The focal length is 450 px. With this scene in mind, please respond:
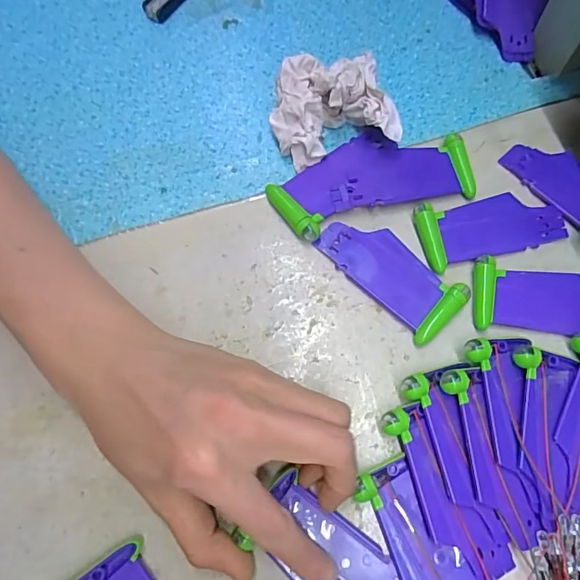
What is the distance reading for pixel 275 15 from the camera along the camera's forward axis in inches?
13.13

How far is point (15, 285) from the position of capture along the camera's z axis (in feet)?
0.73

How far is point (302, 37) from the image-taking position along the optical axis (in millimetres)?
330

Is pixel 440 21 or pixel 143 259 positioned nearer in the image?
pixel 143 259

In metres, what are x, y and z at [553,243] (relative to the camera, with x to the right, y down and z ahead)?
(0.164, -0.028, 0.262)

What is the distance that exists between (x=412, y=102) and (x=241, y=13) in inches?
5.38

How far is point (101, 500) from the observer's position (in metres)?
0.23

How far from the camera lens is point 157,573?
217mm

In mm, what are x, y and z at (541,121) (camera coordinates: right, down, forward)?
(174, -116, 296)

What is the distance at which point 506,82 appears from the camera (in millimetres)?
307

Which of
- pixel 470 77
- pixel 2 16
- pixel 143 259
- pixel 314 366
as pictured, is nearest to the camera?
pixel 314 366

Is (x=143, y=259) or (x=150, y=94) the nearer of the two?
(x=143, y=259)

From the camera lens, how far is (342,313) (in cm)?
25.8

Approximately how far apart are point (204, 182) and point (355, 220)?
9.5cm

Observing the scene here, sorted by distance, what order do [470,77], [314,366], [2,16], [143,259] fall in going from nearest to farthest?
[314,366] < [143,259] < [470,77] < [2,16]

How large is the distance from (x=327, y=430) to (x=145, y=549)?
4.30 inches

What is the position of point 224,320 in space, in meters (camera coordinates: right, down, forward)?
(-0.035, 0.018, 0.261)

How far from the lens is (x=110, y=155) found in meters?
0.30

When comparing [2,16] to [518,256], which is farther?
[2,16]

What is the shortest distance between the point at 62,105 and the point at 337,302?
0.713 feet

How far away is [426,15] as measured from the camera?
0.33 meters

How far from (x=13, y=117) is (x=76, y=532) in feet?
0.81

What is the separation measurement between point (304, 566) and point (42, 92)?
32.1 centimetres
